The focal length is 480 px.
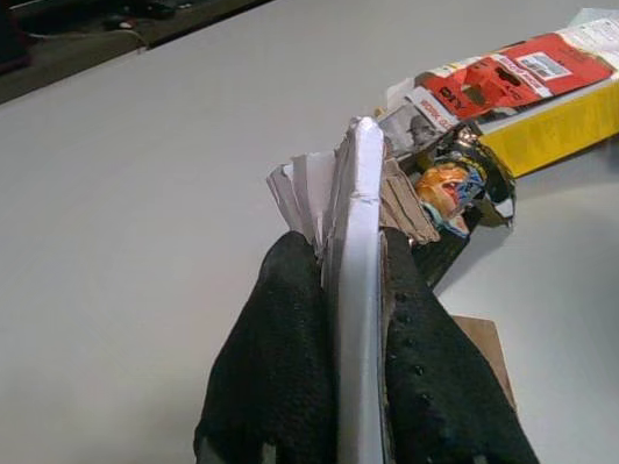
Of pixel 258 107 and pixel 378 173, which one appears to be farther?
pixel 258 107

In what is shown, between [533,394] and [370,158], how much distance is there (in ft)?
0.464

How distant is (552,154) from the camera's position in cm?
28.0

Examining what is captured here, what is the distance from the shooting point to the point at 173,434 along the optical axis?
189 mm

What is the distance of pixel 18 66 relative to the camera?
794 millimetres

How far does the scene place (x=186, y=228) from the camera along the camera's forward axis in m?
0.287

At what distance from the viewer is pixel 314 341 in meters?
0.067

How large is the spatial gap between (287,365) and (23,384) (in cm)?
20.4

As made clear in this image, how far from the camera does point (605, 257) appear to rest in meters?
0.242

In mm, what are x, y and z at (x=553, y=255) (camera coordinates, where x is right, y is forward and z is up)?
(125, 247, -12)

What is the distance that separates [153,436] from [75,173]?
240 mm

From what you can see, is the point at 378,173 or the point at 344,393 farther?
the point at 378,173

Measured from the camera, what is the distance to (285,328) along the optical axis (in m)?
0.067

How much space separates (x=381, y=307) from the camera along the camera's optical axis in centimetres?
7.2

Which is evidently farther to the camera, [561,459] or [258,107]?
[258,107]

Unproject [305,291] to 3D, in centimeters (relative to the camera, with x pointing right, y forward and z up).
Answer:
(-0.1, 7.5, -1.0)

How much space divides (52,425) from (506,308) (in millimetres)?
206

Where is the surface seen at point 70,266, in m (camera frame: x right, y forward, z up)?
(-0.140, 0.271, -0.021)

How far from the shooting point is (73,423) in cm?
19.6

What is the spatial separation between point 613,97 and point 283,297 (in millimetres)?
281

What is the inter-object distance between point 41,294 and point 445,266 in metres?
0.215

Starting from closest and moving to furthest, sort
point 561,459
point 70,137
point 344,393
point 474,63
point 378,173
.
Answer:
point 344,393 < point 378,173 < point 561,459 < point 474,63 < point 70,137

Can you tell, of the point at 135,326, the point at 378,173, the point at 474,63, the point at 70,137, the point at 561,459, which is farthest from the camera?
the point at 70,137
